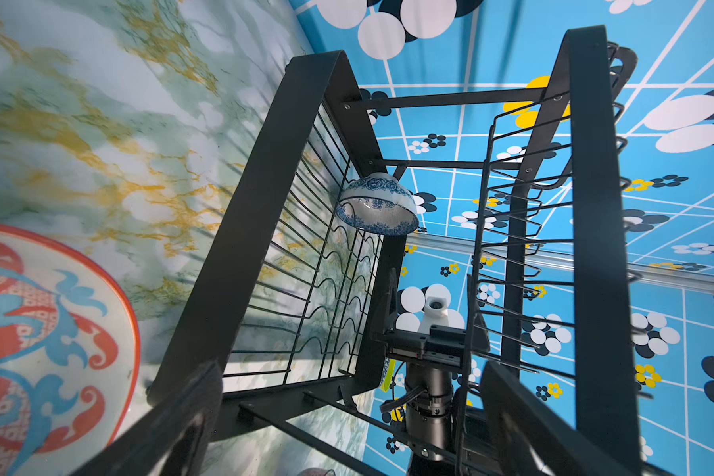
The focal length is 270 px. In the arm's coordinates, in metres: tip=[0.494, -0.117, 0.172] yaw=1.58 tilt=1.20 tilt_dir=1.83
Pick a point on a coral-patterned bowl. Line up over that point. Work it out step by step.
Coral-patterned bowl: pixel (46, 339)
Spot straight below the gripper: (96, 295)
Error right in the image ≈ -0.028 m
Error up in the image ≈ -0.003 m
Image right, in the arm's axes = (cos(yaw), sin(yaw)) = (cos(1.58), sin(1.58)) = (-0.009, 1.000)
Image up, in the arm's axes = (-sin(yaw), cos(yaw)) = (-1.000, -0.009)
Move = error right × image right + error up × image up = -0.028 × (-0.009, 1.000) + (-0.003) × (-1.000, -0.009) = (0.003, -0.028) m
New position = tip + move = (0.494, -0.117) + (0.003, -0.028) = (0.497, -0.145) m
Distance to move = √(0.003² + (-0.028)²) = 0.028 m
Lined up before moving (within 0.02 m)? 0.028 ≥ 0.02, so no
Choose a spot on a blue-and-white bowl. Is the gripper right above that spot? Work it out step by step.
Blue-and-white bowl: pixel (369, 215)
Spot straight below the gripper: (96, 295)
Error right in the image ≈ 0.324 m
Error up in the image ≈ -0.015 m (measured parallel to the ground, though from here the point appears above the landing spot)
Image right, in the arm's axes = (cos(yaw), sin(yaw)) = (cos(1.58), sin(1.58)) = (-0.009, 1.000)
Image up, in the arm's axes = (-sin(yaw), cos(yaw)) = (-1.000, -0.009)
Move = error right × image right + error up × image up = 0.324 × (-0.009, 1.000) + (-0.015) × (-1.000, -0.009) = (0.012, 0.324) m
New position = tip + move = (0.494, -0.117) + (0.012, 0.324) = (0.506, 0.207) m
Distance to move = √(0.012² + 0.324²) = 0.324 m
Lined up (within 0.02 m)? 0.324 ≥ 0.02, so no
